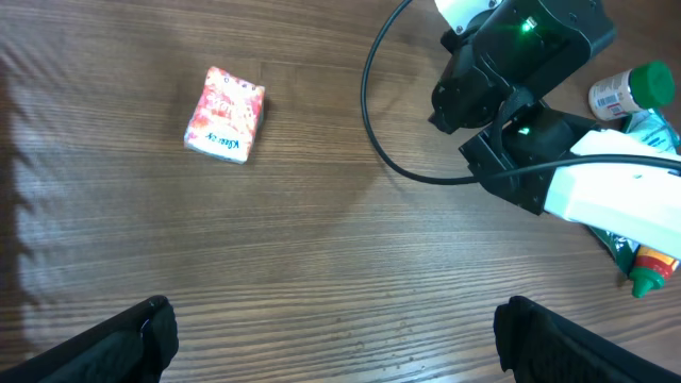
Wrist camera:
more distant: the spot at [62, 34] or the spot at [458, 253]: the spot at [458, 253]
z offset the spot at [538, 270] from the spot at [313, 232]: 12 cm
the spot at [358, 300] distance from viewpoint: 36 cm
